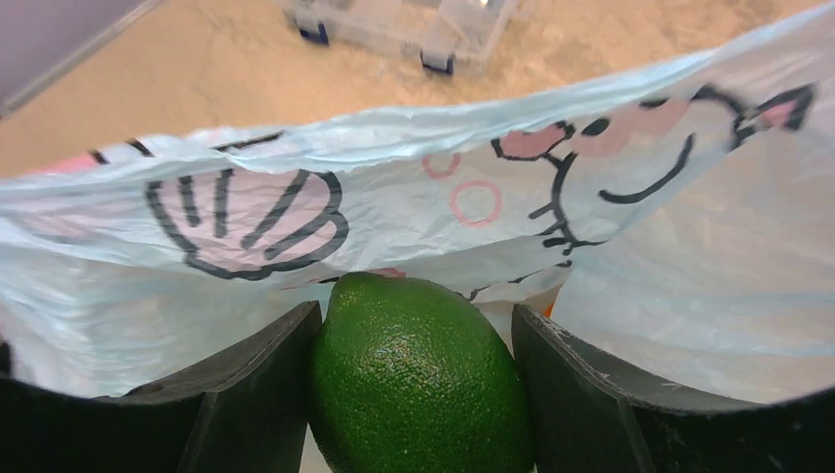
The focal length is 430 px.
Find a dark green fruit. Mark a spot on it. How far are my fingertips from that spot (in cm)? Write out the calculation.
Where the fingertips would meet: pixel (420, 318), depth ≈ 14.8 cm
Dark green fruit: pixel (418, 409), depth ≈ 9.7 cm
Forward = object depth - fingertip depth = 9.7 - 14.8 = -5.1 cm
Right of the fingertips ≈ 0.0 cm
Down from the fingertips ≈ 1.2 cm
Straight-line distance = sqrt(forward^2 + right^2 + down^2) = sqrt((-5.1)^2 + 0.0^2 + 1.2^2) = 5.2 cm
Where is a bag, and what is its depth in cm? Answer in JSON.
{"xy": [169, 245], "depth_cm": 11.7}
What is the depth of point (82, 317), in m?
0.12
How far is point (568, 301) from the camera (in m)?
0.29
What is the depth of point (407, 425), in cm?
9.6
